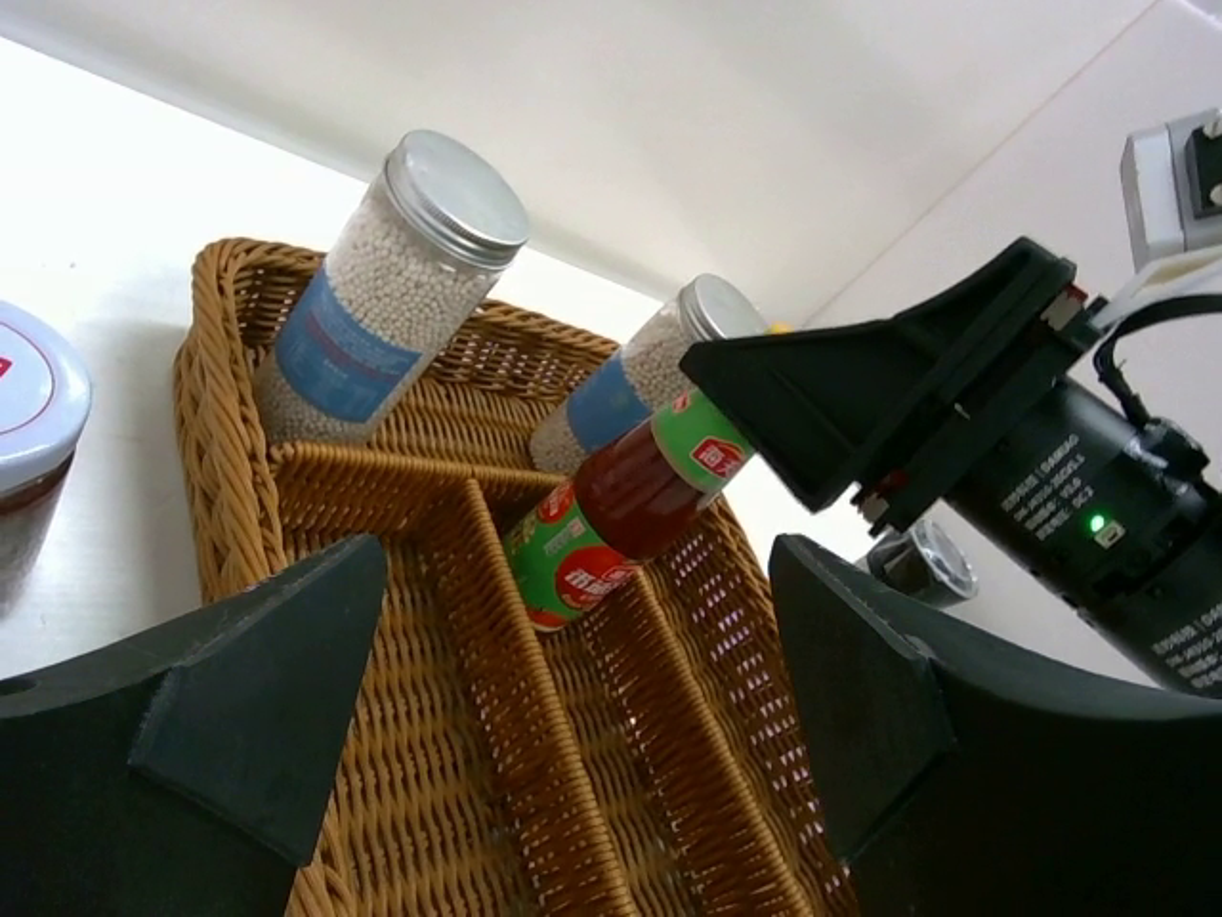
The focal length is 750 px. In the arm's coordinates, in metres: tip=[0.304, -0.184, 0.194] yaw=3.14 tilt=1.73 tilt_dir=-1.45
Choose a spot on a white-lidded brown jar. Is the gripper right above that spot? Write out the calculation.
White-lidded brown jar: at (44, 381)
Spot straight below the gripper: (254, 857)
Error right in the picture ≈ -0.115 m
Error up in the picture ≈ 0.061 m
Picture right, in the arm's axes = (cos(yaw), sin(yaw)) = (cos(3.14), sin(3.14)) = (-1.000, 0.002)
Picture up, in the arm's axes = (-sin(yaw), cos(yaw)) = (-0.002, -1.000)
Move = error right × picture right + error up × picture up = -0.115 × (-1.000, 0.002) + 0.061 × (-0.002, -1.000) = (0.115, -0.061) m
Goal = tip + move = (0.304, -0.184) + (0.115, -0.061) = (0.419, -0.245) m
Length of the move = √(0.115² + (-0.061)²) = 0.130 m
Lined up (within 0.02 m)? 0.130 ≥ 0.02, so no
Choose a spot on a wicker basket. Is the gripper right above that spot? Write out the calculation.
Wicker basket: at (608, 765)
Spot straight below the gripper: (254, 857)
Error right in the picture ≈ 0.141 m
Error up in the picture ≈ 0.078 m
Picture right, in the arm's axes = (cos(yaw), sin(yaw)) = (cos(3.14), sin(3.14)) = (-1.000, 0.002)
Picture up, in the arm's axes = (-sin(yaw), cos(yaw)) = (-0.002, -1.000)
Move = error right × picture right + error up × picture up = 0.141 × (-1.000, 0.002) + 0.078 × (-0.002, -1.000) = (-0.141, -0.078) m
Goal = tip + move = (0.304, -0.184) + (-0.141, -0.078) = (0.163, -0.262) m
Length of the move = √((-0.141)² + (-0.078)²) = 0.161 m
Lined up (within 0.02 m)? 0.161 ≥ 0.02, so no
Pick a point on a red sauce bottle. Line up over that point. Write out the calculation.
Red sauce bottle: at (638, 491)
Spot straight below the gripper: (254, 857)
Error right in the picture ≈ 0.069 m
Error up in the picture ≈ 0.119 m
Picture right, in the arm's axes = (cos(yaw), sin(yaw)) = (cos(3.14), sin(3.14)) = (-1.000, 0.002)
Picture up, in the arm's axes = (-sin(yaw), cos(yaw)) = (-0.002, -1.000)
Move = error right × picture right + error up × picture up = 0.069 × (-1.000, 0.002) + 0.119 × (-0.002, -1.000) = (-0.069, -0.119) m
Goal = tip + move = (0.304, -0.184) + (-0.069, -0.119) = (0.235, -0.303) m
Length of the move = √((-0.069)² + (-0.119)²) = 0.138 m
Lined up before the move (within 0.02 m)? 0.138 ≥ 0.02, so no
